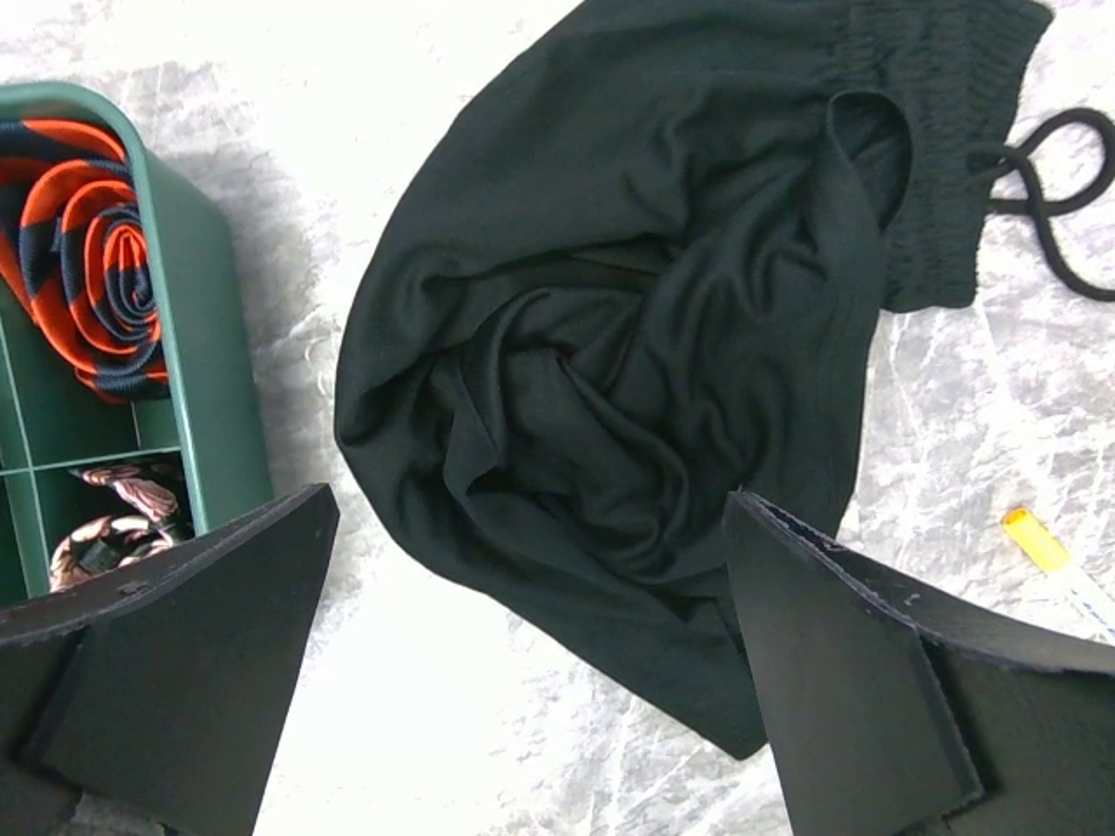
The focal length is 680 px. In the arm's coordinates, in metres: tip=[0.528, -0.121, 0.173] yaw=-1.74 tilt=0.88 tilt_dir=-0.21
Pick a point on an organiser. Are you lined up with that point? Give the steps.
Organiser: at (60, 427)
Going straight down, the gripper lands at: (524, 464)
Offset right in the picture ~ -0.170 m
Offset up in the picture ~ 0.011 m
Picture right, in the arm's axes = (cos(yaw), sin(yaw)) = (cos(-1.74), sin(-1.74)) = (-0.168, -0.986)
Picture up, in the arm's axes = (-sin(yaw), cos(yaw)) = (0.986, -0.168)
Move = offset right * picture right + offset up * picture up = -0.170 * (-0.168, -0.986) + 0.011 * (0.986, -0.168) = (0.039, 0.166) m
Target = tip + move = (0.528, -0.121) + (0.039, 0.166) = (0.567, 0.045) m
Length of the move = sqrt(0.039**2 + 0.166**2) = 0.171 m
Lined up (within 0.02 m)? 0.171 >= 0.02, so no
